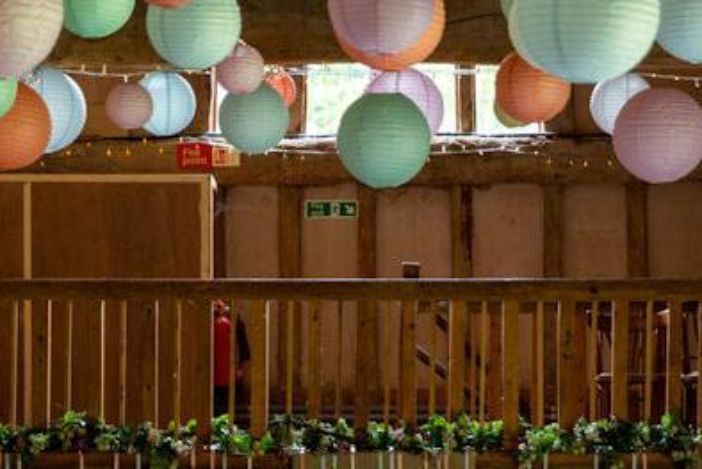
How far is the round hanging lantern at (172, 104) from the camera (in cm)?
1053.1
